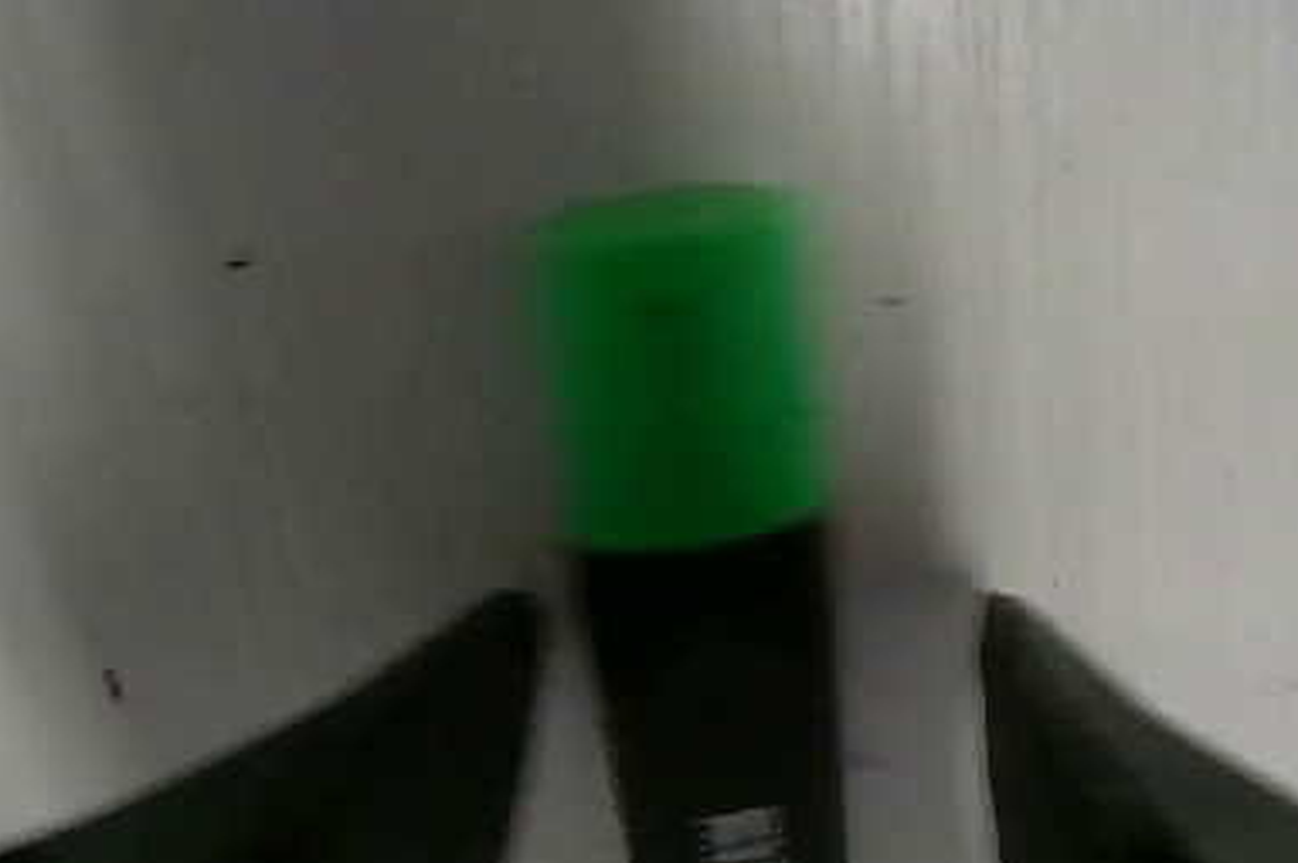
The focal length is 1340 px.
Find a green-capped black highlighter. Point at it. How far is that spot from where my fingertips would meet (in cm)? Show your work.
Where the fingertips would meet: pixel (753, 620), depth ≈ 14.9 cm
Green-capped black highlighter: pixel (677, 290), depth ≈ 11.8 cm
Ahead = object depth − fingertip depth = 11.8 − 14.9 = -3.1 cm
Right of the fingertips ≈ -0.5 cm
Down from the fingertips ≈ -3.3 cm
Total distance = √(ahead² + right² + down²) = √((-3.1)² + (-0.5)² + (-3.3)²) = 4.6 cm
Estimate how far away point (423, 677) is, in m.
0.113
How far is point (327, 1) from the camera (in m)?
0.121
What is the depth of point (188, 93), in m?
0.122
